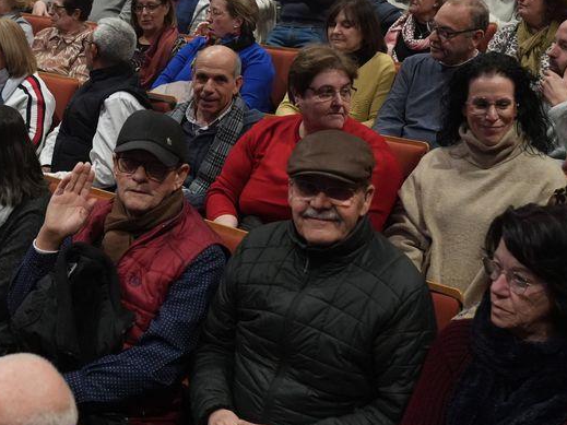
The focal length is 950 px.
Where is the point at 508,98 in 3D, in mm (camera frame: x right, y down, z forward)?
(623, -323, 2769)

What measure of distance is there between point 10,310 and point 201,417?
2.22 feet

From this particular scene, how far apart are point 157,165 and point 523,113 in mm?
1099

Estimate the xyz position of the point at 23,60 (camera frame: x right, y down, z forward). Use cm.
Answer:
(-113, -66, 400)

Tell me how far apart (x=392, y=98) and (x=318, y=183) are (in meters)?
1.69

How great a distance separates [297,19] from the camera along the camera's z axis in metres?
5.10

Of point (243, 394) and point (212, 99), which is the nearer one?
point (243, 394)

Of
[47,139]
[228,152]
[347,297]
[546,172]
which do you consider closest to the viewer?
[347,297]

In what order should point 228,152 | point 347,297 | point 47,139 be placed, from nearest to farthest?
point 347,297 → point 228,152 → point 47,139

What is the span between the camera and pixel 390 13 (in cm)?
495

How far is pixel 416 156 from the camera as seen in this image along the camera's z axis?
321 cm

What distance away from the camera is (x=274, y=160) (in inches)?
124

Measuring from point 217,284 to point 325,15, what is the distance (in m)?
2.92

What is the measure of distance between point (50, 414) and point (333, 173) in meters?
0.91

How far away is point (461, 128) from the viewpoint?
292 centimetres

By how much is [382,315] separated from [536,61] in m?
2.24

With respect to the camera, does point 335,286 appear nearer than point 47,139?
Yes

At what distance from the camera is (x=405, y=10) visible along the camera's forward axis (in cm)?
501

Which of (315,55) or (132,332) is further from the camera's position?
(315,55)

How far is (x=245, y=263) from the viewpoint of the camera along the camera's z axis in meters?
2.27

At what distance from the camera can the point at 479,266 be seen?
280 cm

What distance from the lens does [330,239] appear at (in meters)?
2.18

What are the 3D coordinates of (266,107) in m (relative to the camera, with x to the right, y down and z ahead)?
(-0.08, -0.46, 4.17)
